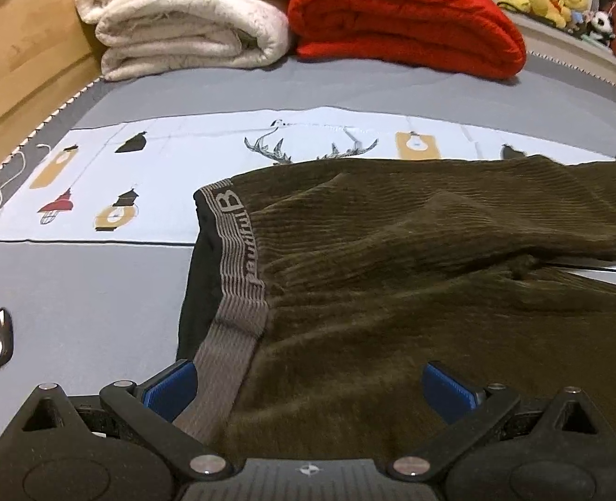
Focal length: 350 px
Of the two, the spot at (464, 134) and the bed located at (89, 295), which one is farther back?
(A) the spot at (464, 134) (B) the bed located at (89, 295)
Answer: (A)
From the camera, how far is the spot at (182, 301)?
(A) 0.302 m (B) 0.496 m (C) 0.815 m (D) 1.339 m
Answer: (A)
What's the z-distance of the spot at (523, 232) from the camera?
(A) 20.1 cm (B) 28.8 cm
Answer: (B)
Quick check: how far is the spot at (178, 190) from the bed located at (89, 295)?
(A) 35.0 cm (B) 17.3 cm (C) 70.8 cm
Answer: (B)
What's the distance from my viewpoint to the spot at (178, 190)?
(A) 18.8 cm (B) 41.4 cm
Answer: (B)
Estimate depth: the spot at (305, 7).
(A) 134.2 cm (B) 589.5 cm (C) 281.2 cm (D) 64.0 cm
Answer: (D)
